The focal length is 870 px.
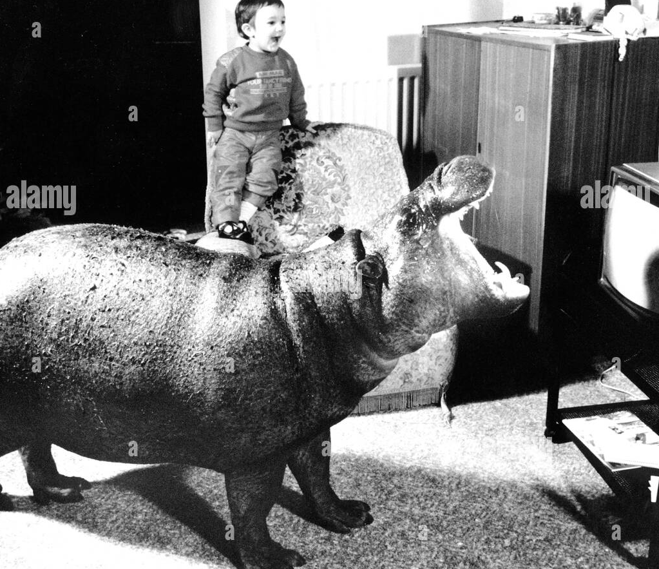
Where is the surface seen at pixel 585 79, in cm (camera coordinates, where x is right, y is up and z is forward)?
(86, 69, 296)

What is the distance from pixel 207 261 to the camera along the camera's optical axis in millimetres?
1744

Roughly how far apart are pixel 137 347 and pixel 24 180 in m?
2.54

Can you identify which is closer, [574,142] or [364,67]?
[574,142]

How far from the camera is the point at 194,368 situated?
165 cm

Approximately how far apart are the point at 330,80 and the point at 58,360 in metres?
2.34

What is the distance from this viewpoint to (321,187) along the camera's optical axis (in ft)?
9.57

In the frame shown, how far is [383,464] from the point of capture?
2482 mm

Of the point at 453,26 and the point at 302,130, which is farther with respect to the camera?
the point at 453,26

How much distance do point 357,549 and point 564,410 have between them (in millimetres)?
946

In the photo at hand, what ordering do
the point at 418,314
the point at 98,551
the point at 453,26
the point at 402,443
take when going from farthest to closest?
the point at 453,26 → the point at 402,443 → the point at 98,551 → the point at 418,314

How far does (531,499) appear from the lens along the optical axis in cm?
234

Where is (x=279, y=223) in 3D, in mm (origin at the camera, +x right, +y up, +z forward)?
(-163, 199, 2878)

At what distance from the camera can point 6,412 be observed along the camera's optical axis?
1.84 m

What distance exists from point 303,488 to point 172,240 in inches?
28.5

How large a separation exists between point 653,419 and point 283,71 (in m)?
1.61

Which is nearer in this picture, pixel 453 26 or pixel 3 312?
pixel 3 312

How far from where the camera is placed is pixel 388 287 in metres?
1.62

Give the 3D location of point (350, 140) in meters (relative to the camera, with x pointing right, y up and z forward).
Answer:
(0.07, 0.49, 2.96)

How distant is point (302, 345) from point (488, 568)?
0.76 m

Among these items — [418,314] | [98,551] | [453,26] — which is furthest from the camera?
[453,26]

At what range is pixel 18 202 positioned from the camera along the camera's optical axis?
13.0 feet

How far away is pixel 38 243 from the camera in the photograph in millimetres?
1771
